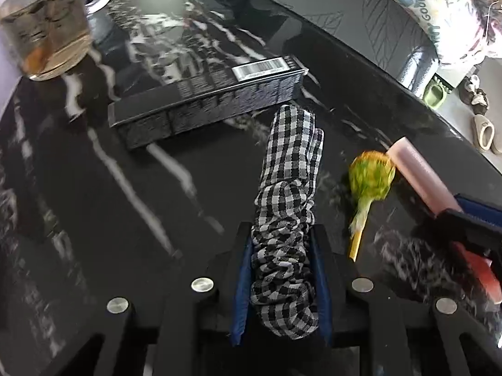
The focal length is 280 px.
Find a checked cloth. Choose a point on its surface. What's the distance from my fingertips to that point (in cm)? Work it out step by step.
Where the fingertips would meet: pixel (278, 231), depth: about 13.1 cm
Checked cloth: pixel (281, 296), depth: about 9.6 cm
Ahead = object depth - fingertip depth = 9.6 - 13.1 = -3.5 cm
Right of the fingertips: about 0.1 cm
Down from the fingertips: about 1.7 cm
Straight-line distance = sqrt(ahead^2 + right^2 + down^2) = sqrt((-3.5)^2 + 0.1^2 + 1.7^2) = 3.9 cm
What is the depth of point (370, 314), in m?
0.07
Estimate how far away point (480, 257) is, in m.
0.13
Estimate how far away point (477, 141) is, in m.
1.19
